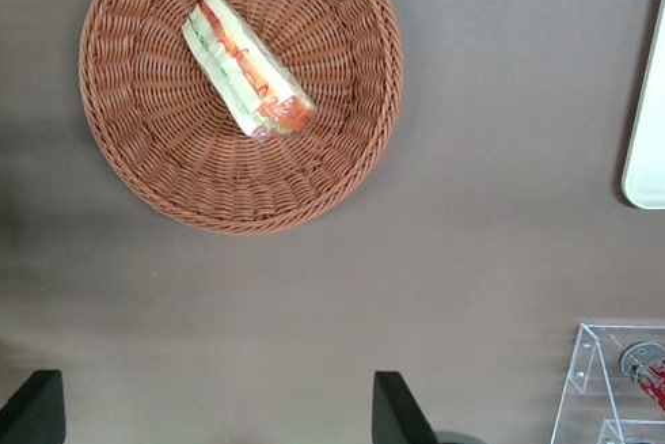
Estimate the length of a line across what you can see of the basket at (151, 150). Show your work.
Actual span ~ 29.2 cm
Edges: (79, 68), (402, 68)
Span in the image = 402 - 79 = 323 px
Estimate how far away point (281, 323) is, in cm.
62.3
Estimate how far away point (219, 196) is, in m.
0.543
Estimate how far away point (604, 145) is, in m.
0.538
